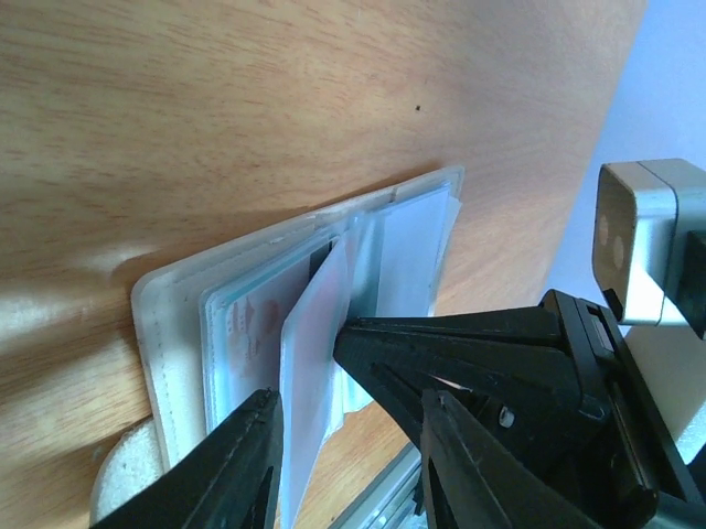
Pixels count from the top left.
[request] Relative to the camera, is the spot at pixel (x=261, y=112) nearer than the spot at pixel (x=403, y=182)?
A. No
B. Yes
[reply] B
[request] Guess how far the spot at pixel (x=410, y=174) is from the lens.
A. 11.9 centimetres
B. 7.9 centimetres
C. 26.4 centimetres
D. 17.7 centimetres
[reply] D
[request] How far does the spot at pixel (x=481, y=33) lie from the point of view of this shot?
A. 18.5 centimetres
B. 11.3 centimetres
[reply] A
